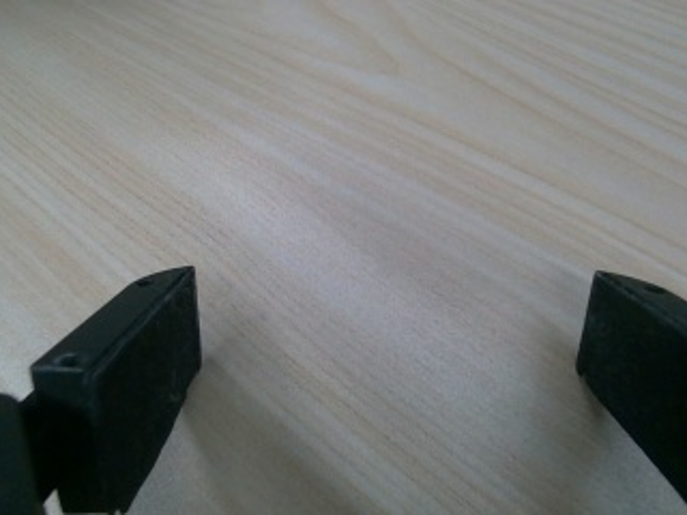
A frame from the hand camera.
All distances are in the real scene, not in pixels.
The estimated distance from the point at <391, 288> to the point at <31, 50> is 14.1 cm.
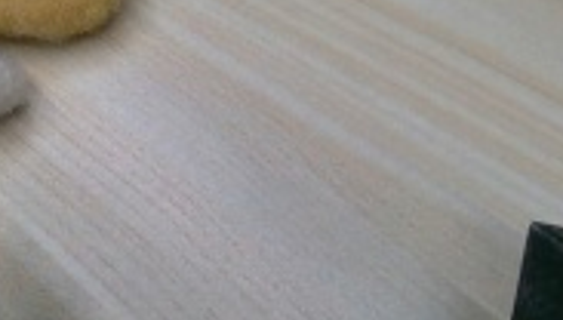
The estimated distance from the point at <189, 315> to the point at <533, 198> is 6.4 cm.
